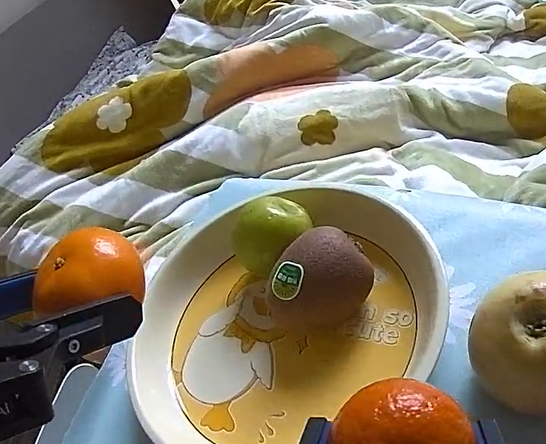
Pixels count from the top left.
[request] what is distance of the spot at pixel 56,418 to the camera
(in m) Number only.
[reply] 0.260
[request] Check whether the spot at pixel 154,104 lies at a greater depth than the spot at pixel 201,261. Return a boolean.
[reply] True
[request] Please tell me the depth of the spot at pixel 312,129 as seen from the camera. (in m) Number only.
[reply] 0.718
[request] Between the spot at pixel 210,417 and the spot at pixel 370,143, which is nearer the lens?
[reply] spot at pixel 210,417
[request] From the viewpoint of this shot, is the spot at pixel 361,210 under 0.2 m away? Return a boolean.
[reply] False
